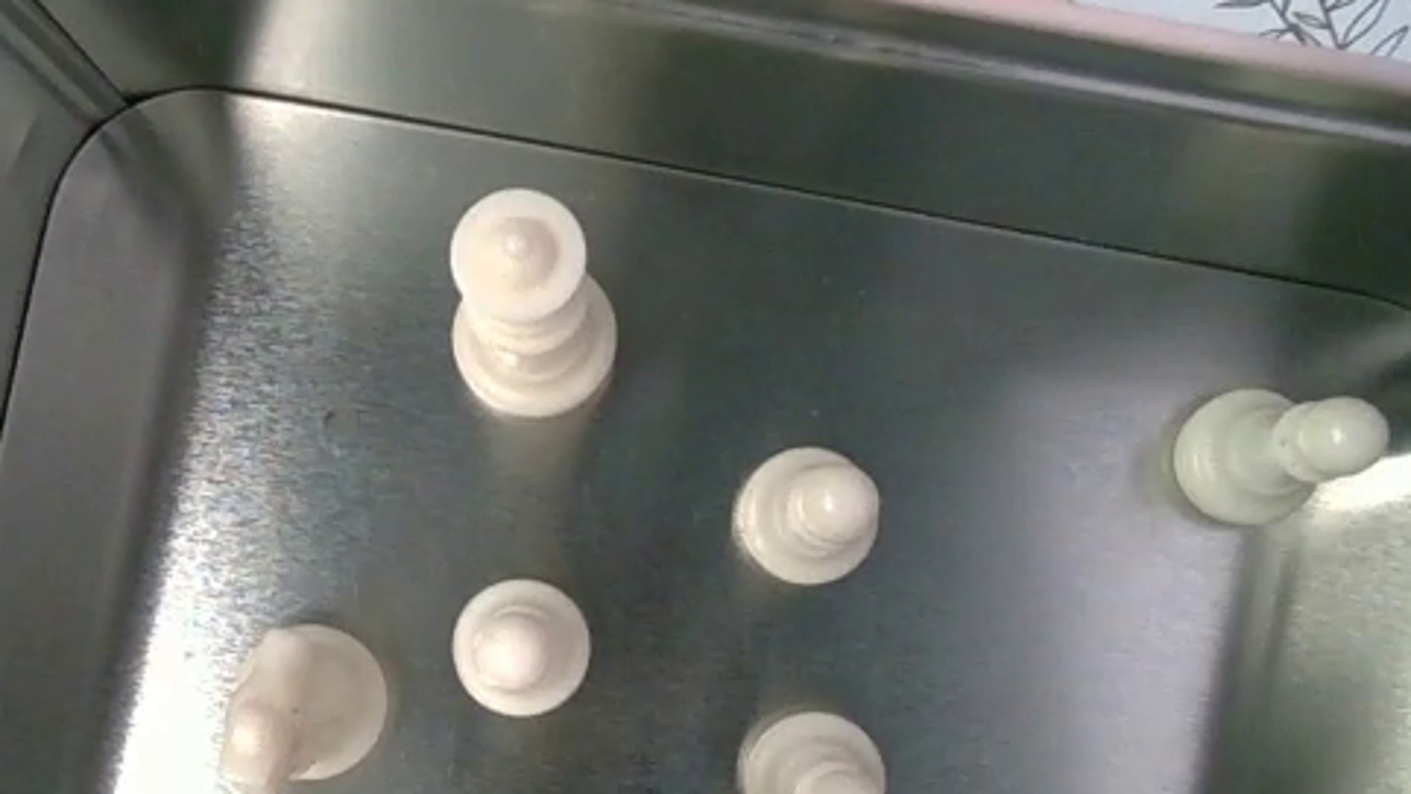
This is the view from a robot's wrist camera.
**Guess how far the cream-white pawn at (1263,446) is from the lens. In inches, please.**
Approximately 5.4 inches.

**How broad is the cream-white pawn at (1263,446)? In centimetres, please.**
That'd be about 1.3 centimetres.

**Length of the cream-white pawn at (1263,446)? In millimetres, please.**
Looks like 21 millimetres.

